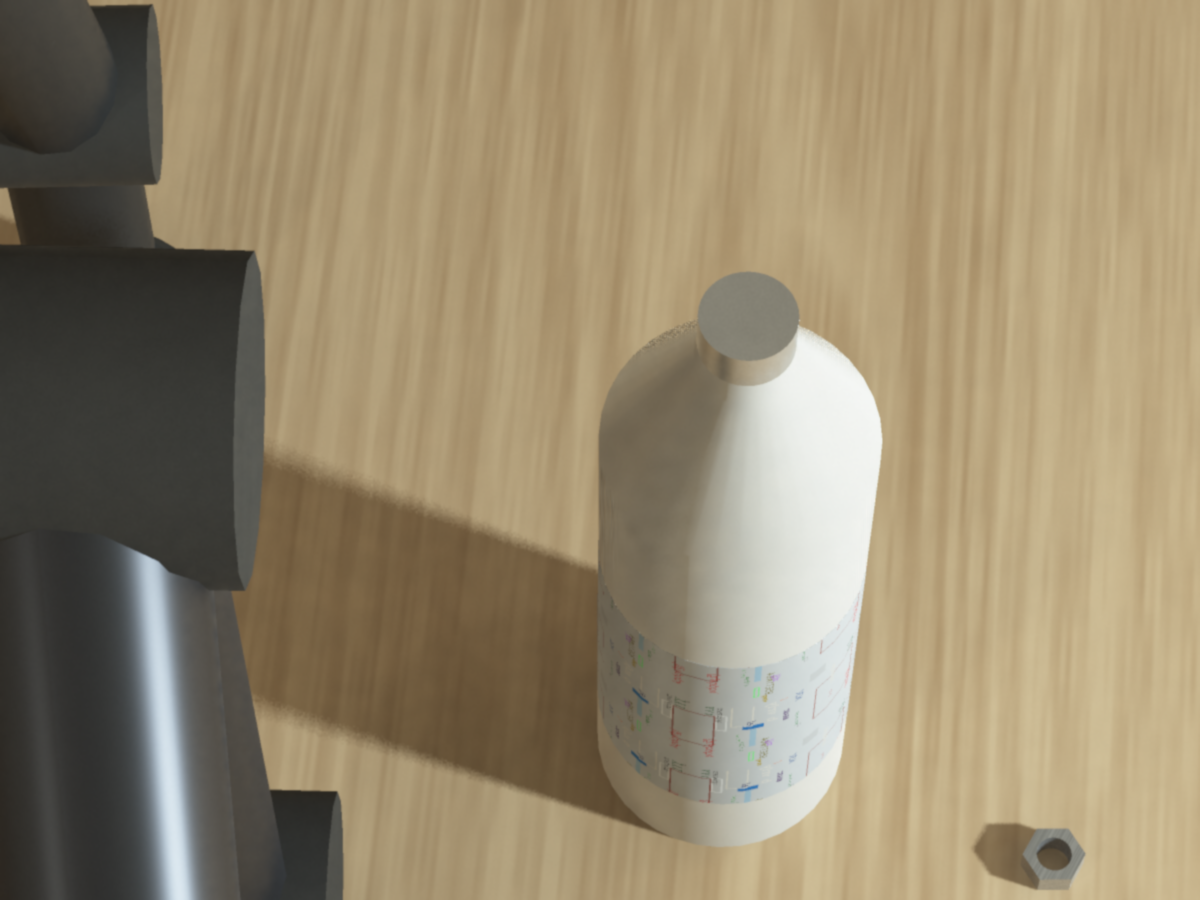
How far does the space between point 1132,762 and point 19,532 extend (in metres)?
0.65

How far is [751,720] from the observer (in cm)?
143.4

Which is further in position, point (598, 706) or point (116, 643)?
point (598, 706)

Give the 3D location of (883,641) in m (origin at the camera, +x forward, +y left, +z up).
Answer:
(1.569, -0.103, -0.069)

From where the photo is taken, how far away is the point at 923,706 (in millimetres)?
1558

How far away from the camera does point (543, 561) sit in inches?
62.35

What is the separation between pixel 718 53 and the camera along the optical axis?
1.68 metres

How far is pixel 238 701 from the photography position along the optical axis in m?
1.16

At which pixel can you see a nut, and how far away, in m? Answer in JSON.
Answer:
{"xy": [1057, 842], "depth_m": 1.527}

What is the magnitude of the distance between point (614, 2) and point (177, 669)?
0.73m

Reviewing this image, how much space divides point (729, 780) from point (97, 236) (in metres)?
0.29

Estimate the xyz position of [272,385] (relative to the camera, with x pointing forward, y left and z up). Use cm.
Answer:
(161.6, 12.2, 2.4)

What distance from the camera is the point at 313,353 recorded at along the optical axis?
5.323 ft

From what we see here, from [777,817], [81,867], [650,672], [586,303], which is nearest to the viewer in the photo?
[81,867]

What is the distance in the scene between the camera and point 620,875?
1.53m

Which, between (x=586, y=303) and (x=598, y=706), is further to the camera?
(x=586, y=303)

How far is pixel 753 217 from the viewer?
1.65 m

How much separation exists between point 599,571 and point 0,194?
356mm
